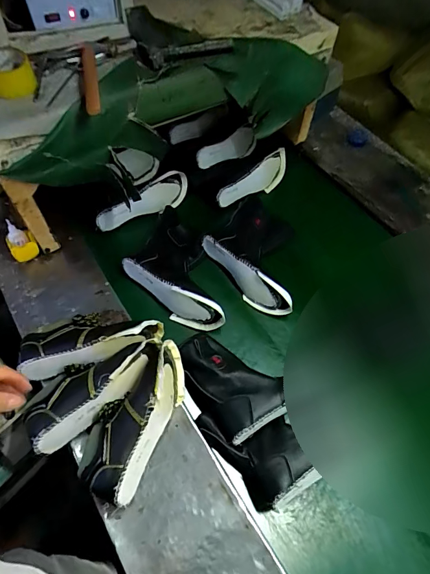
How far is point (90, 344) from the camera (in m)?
0.733
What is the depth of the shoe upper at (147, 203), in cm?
103.8
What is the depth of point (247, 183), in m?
1.094
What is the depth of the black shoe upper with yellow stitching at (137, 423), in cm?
69.3
